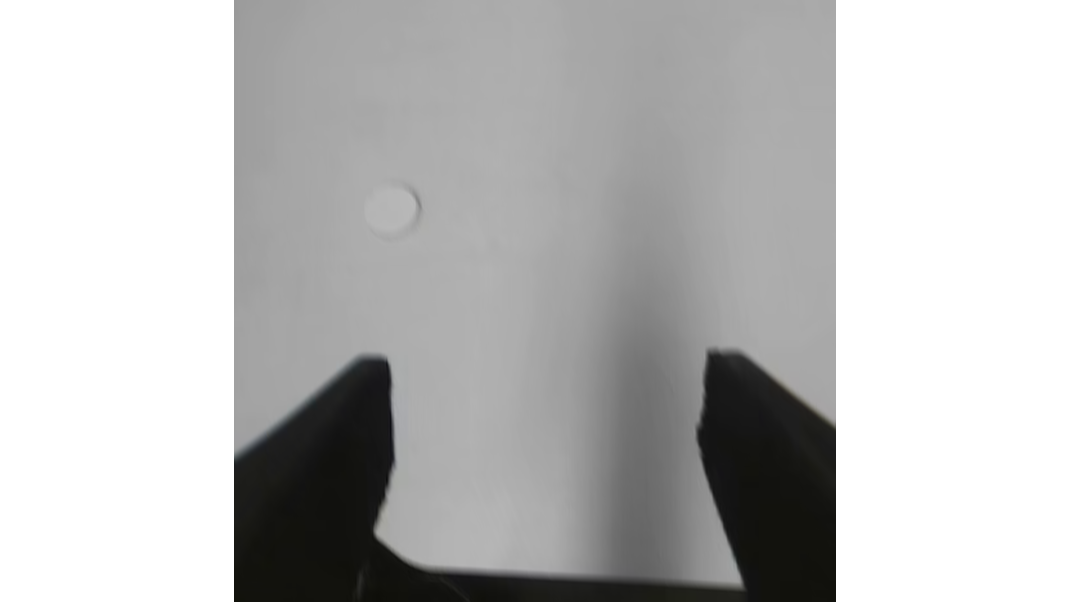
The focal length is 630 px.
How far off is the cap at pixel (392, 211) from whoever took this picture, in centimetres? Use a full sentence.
Looking through the camera, the cap at pixel (392, 211) is about 47.3 centimetres away.
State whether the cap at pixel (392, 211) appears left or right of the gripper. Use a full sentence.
With the gripper as reference, the cap at pixel (392, 211) sits to the left.
